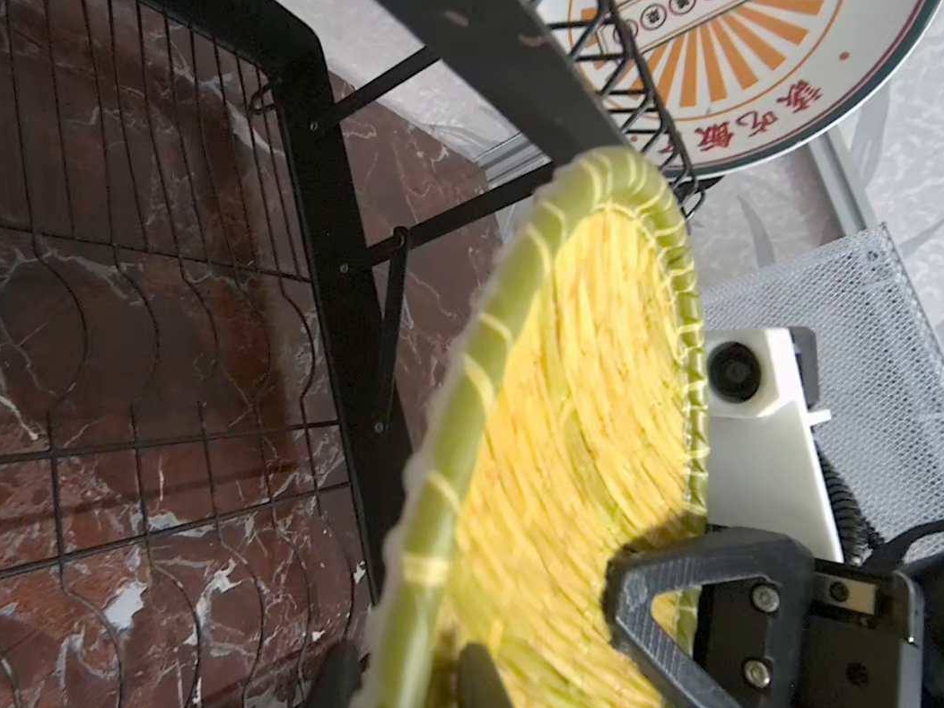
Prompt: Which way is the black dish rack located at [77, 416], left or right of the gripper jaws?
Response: Left

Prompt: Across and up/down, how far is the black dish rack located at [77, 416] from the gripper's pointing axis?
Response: Left: 15.3 centimeters, then down: 6.5 centimeters

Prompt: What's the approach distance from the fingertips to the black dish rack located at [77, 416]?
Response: 16.4 centimeters

